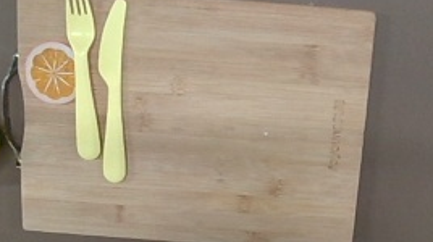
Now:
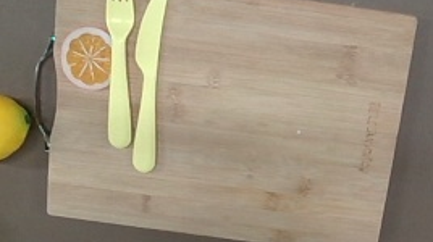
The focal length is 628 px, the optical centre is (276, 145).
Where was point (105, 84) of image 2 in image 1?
[71, 98]
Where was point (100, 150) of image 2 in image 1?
[71, 163]
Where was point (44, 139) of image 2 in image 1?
[15, 155]
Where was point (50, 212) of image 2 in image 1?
[26, 227]
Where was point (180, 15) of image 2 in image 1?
[140, 24]
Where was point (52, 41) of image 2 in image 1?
[16, 58]
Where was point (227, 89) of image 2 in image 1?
[191, 95]
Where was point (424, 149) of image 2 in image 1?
[392, 143]
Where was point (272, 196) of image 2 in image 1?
[244, 198]
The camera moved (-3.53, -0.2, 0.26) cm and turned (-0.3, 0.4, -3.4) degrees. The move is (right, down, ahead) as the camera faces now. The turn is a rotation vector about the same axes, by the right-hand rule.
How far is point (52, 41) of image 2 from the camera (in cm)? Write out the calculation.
Match in image 1: (16, 58)
Lens distortion: small
With the camera's turn undone = (16, 58) rotated by (0.3, -0.4, 3.4) degrees = (16, 39)
Shift in x = 16 - 52 = -36 px
Pixels from centre = 16 - 276 = -260 px
Depth = (focal length × move right - pixels from centre × move ahead) / shift = (628 × (-3.53) - (-260) × 0.26) / (-36) = (-2216.84 - (-67.6)) / (-36) = -2149.24 / (-36) = 59.7 cm
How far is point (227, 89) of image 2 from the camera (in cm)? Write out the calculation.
Match in image 1: (191, 95)
Lens distortion: small
With the camera's turn undone = (191, 95) rotated by (0.3, -0.4, 3.4) degrees = (190, 87)
Shift in x = 190 - 227 = -37 px
Pixels from centre = 190 - 276 = -86 px
Depth = (focal length × move right - pixels from centre × move ahead) / shift = (628 × (-3.53) - (-86) × 0.26) / (-37) = (-2216.84 - (-22.36)) / (-37) = -2194.48 / (-37) = 59.3 cm
